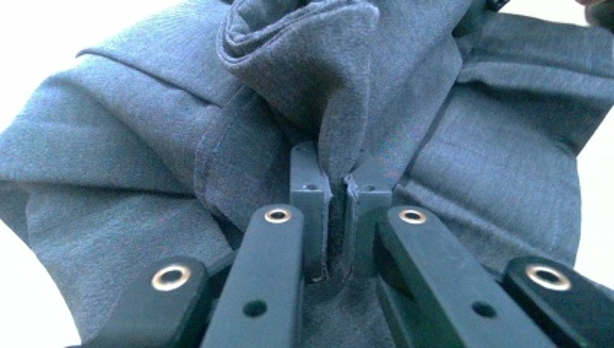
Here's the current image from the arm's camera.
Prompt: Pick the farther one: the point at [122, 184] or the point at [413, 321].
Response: point at [122, 184]

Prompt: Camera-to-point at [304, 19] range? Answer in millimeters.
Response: 82

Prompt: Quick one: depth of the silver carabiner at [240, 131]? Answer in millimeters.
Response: no silver carabiner in view

